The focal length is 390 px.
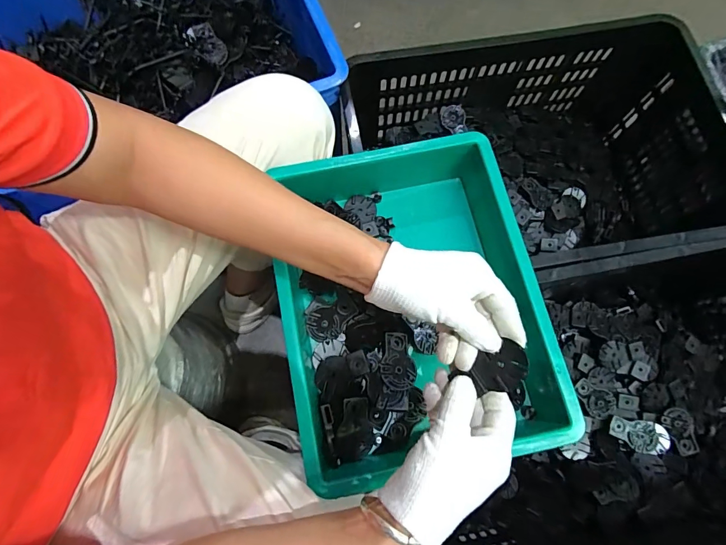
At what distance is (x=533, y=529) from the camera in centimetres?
55.0

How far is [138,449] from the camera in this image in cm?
38.6

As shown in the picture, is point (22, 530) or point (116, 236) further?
point (116, 236)

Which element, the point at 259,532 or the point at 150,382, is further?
the point at 150,382

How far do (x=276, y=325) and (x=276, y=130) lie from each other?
1.433 feet

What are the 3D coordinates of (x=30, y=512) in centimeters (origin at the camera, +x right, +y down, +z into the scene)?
(-26.4, 19.0, 31.0)

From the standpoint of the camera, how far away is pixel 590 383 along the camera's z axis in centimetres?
56.5

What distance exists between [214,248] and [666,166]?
741 millimetres

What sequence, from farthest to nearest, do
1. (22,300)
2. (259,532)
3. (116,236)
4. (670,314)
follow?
(670,314)
(116,236)
(259,532)
(22,300)

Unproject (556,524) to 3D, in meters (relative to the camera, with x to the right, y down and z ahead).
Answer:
(0.268, 0.349, 0.541)

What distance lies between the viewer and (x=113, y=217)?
425mm

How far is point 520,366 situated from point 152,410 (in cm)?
38.7

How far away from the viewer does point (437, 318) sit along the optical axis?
0.296 m

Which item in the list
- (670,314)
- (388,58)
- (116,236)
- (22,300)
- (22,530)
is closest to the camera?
(22,300)

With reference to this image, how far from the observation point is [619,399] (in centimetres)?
55.8

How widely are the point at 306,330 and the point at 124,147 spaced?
0.257 meters

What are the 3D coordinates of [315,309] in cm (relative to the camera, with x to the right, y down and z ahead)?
(-5.7, 4.4, 46.2)

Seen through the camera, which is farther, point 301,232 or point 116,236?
point 116,236

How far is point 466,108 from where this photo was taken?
71.2 cm

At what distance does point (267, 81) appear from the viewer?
0.443m

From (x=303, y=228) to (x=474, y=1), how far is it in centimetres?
101.3

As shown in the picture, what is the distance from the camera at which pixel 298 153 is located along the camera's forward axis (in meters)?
0.445

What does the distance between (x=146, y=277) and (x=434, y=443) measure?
1.158 feet
